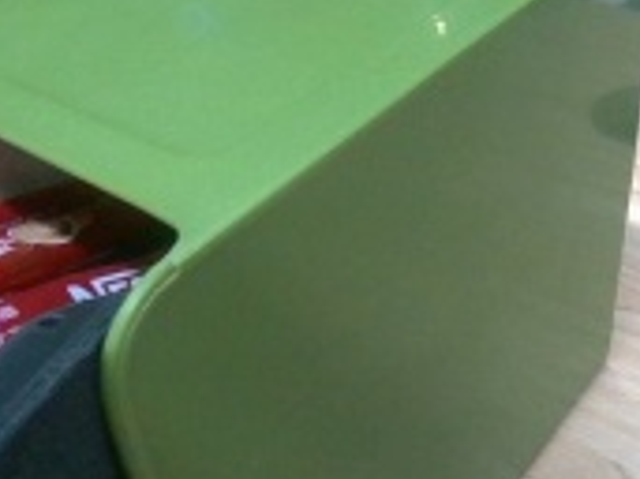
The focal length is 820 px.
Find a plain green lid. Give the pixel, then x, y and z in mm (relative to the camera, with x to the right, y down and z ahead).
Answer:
(323, 144), at (1, -11, 99)

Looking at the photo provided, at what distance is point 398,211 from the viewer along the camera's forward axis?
114 millimetres

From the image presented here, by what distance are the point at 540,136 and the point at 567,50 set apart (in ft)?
0.049

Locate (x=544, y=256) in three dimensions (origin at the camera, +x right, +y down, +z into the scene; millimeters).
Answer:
(45, 3, 162)

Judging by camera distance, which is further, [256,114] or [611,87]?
[611,87]

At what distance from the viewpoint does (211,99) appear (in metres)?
0.119

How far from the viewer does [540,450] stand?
20.6 cm

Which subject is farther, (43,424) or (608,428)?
(608,428)

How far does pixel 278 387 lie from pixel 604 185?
0.102 metres

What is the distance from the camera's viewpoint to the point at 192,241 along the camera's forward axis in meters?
0.087

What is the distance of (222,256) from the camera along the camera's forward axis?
0.089m

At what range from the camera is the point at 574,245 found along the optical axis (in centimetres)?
17.4

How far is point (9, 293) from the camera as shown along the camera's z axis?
16.8 centimetres

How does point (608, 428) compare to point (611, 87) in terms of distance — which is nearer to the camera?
point (611, 87)

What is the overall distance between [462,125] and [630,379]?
0.136 metres

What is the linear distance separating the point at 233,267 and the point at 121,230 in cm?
9.9

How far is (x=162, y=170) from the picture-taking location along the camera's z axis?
98 millimetres

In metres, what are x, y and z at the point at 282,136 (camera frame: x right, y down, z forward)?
(-0.004, -0.012, 0.101)
